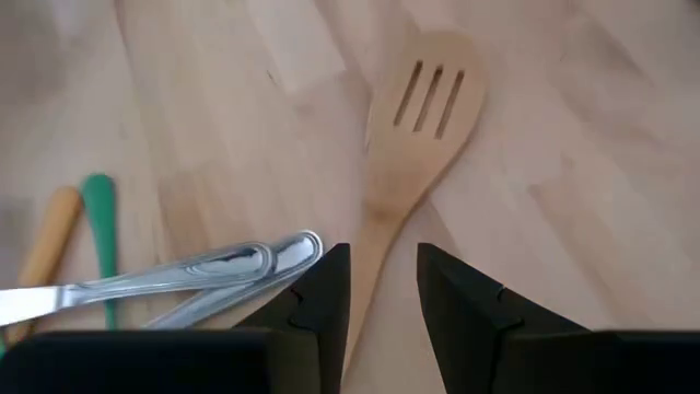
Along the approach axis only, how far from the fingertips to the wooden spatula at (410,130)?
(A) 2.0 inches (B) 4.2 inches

(B) 4.2 inches

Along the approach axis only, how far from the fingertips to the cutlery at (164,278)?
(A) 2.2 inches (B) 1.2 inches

(A) 2.2 inches

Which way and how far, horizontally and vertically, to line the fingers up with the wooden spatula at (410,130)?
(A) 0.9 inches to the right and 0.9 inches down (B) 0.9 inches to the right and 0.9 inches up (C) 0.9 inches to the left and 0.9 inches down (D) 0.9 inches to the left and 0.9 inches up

(B) 0.9 inches to the right and 0.9 inches up

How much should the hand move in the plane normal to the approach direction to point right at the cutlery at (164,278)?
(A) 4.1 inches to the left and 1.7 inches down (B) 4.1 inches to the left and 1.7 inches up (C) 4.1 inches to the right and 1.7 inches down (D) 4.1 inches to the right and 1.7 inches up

(A) 4.1 inches to the left and 1.7 inches down

